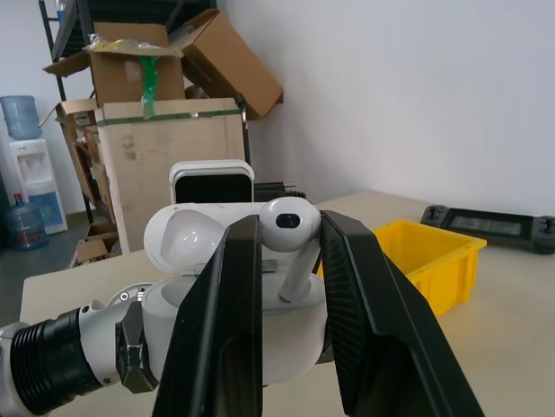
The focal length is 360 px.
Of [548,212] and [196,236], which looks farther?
[548,212]

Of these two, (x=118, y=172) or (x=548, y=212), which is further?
(x=118, y=172)

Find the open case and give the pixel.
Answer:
(249, 330)

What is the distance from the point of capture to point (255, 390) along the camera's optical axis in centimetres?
6.3

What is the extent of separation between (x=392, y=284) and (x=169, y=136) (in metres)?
1.06

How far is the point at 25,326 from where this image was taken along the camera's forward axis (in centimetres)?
24.0

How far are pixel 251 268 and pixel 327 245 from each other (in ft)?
0.09

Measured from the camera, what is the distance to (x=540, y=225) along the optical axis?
606 mm

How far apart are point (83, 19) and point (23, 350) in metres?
1.25

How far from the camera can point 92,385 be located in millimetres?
221

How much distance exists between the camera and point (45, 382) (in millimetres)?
212

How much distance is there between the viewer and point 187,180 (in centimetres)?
18.7

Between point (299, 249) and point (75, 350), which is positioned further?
point (75, 350)

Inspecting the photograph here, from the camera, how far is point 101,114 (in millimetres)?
974

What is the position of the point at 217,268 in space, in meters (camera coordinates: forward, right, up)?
(0.069, -0.011, -0.012)

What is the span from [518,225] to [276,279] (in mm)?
676

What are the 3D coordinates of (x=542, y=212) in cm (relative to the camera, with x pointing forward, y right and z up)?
(67.0, 48.9, -0.8)

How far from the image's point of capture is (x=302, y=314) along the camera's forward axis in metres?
0.10
